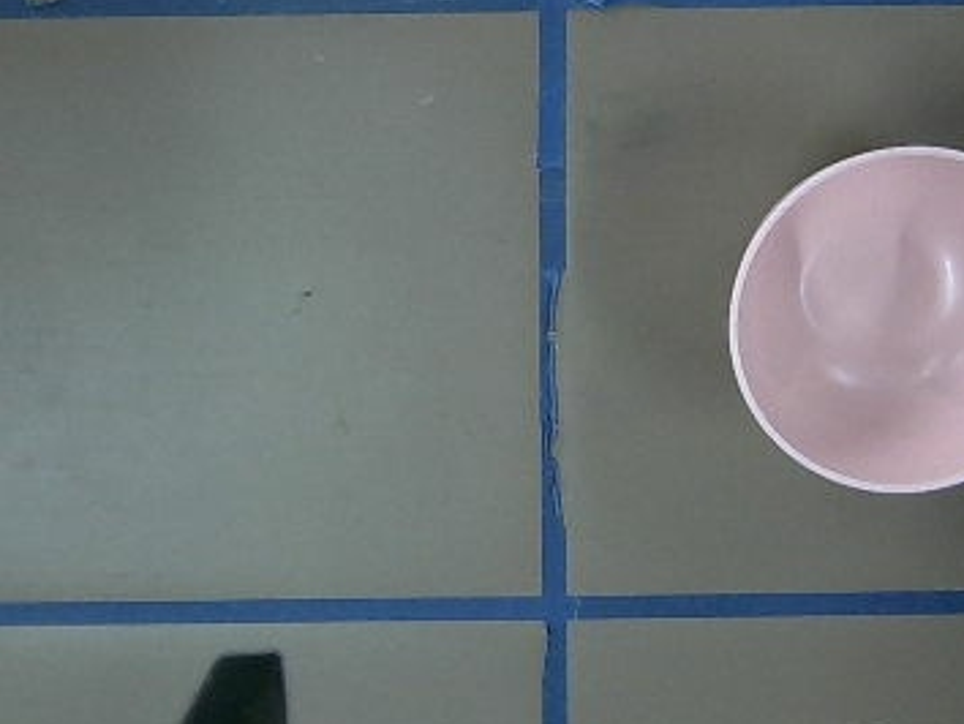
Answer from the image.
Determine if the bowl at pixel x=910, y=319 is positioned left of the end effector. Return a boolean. False
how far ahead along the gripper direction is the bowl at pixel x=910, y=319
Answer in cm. 31.1 cm.
